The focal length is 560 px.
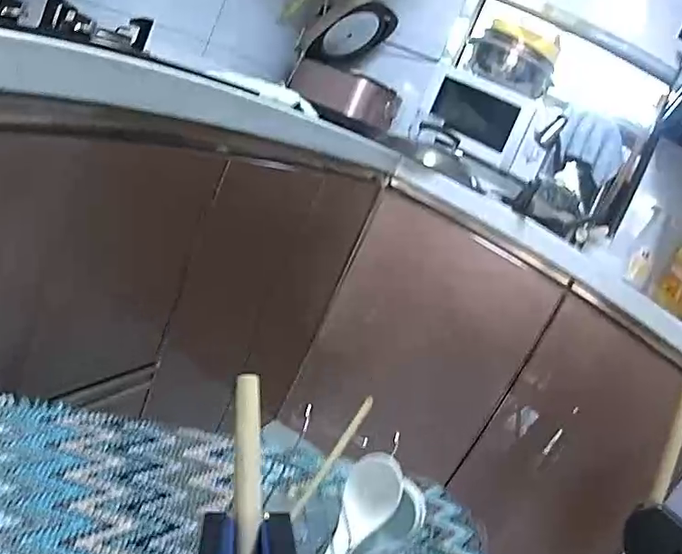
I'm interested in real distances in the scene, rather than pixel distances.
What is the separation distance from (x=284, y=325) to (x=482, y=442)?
51.0 centimetres

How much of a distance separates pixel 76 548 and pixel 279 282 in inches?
26.53

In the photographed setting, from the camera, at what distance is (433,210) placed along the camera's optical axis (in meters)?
1.189

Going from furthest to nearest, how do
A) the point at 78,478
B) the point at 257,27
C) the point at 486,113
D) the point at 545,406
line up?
1. the point at 486,113
2. the point at 257,27
3. the point at 545,406
4. the point at 78,478

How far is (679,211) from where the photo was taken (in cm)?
145.3

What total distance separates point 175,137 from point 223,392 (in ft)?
1.920

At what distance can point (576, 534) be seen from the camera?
1104 mm

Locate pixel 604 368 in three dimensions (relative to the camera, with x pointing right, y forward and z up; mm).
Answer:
(559, 1069, -166)

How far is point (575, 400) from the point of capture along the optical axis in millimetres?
1097

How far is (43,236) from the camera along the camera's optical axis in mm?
456

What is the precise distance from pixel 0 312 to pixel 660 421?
1.187 m

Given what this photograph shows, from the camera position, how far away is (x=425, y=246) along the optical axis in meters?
1.203

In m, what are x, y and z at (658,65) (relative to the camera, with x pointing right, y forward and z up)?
(1.017, 1.470, 0.706)

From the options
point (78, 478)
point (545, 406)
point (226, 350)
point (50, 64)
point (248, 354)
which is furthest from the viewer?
point (545, 406)

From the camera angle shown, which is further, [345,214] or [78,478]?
[345,214]

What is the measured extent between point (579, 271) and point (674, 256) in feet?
1.975

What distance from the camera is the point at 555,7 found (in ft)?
5.134

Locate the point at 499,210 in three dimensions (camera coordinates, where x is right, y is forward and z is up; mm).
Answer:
(331, 1132, 145)

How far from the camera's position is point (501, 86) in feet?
5.273

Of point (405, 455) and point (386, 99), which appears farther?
point (386, 99)

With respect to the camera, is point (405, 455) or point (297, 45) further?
point (297, 45)

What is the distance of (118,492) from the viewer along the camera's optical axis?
1.401ft

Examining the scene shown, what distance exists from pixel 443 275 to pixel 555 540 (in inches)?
26.09
